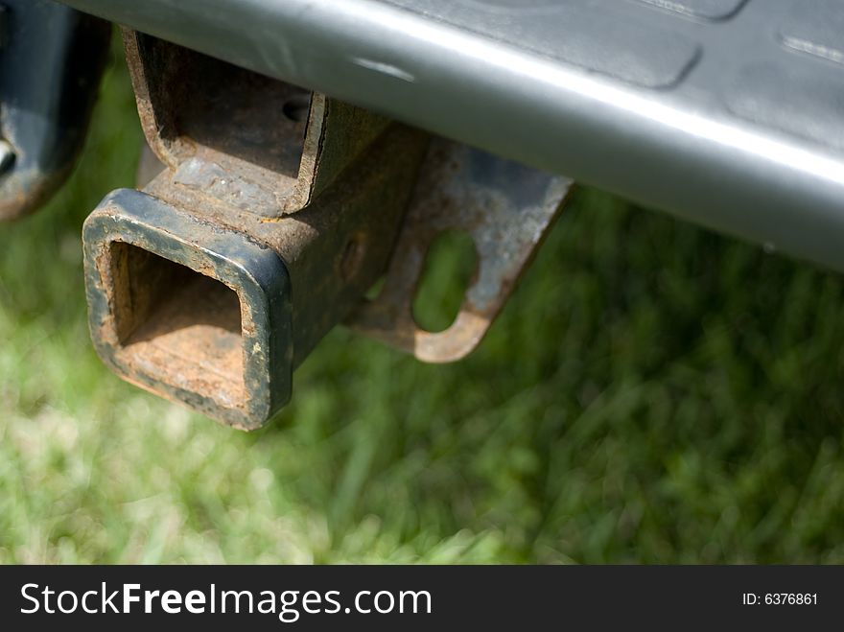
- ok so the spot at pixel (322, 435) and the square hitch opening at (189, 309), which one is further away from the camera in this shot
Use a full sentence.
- Between the spot at pixel (322, 435) and the square hitch opening at (189, 309), the more distant from the lens is the spot at pixel (322, 435).
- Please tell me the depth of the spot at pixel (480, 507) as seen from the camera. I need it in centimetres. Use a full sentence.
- Along the camera's viewing axis, the spot at pixel (480, 507) is 87.1 cm out.
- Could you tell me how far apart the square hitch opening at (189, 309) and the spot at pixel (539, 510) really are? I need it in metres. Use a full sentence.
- The direct distance between the square hitch opening at (189, 309) and the spot at pixel (539, 510) works out to 0.279 m.
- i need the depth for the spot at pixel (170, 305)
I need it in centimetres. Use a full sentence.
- Measured from the camera, the spot at pixel (170, 305) is 67.0 cm away.
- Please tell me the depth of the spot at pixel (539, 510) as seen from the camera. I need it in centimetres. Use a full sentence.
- The distance between the lens and the spot at pixel (539, 510) is 88.0 cm.
